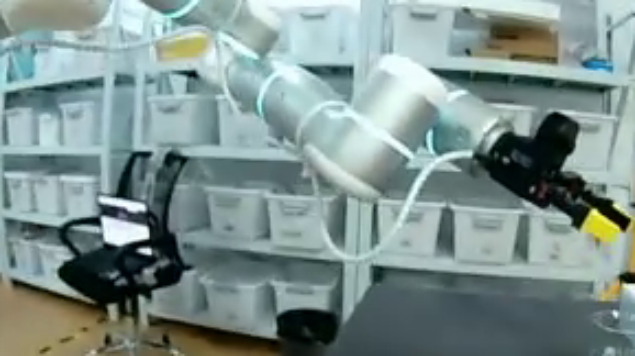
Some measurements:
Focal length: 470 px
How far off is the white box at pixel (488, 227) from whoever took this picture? Depth: 1.84 m.
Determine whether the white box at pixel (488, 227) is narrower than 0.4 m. Yes
